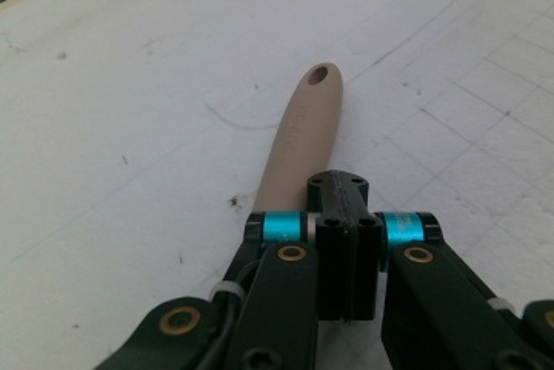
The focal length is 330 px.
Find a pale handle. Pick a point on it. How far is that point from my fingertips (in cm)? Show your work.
Where the fingertips would meet: pixel (332, 203), depth ≈ 11.2 cm
Pale handle: pixel (300, 151), depth ≈ 10.3 cm
Forward = object depth − fingertip depth = 10.3 − 11.2 = -0.9 cm
Right of the fingertips ≈ -1.1 cm
Down from the fingertips ≈ -1.6 cm
Distance = √(forward² + right² + down²) = √((-0.9)² + (-1.1)² + (-1.6)²) = 2.1 cm
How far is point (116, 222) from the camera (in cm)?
12.5
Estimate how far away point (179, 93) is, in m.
0.16
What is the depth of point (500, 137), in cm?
11.9
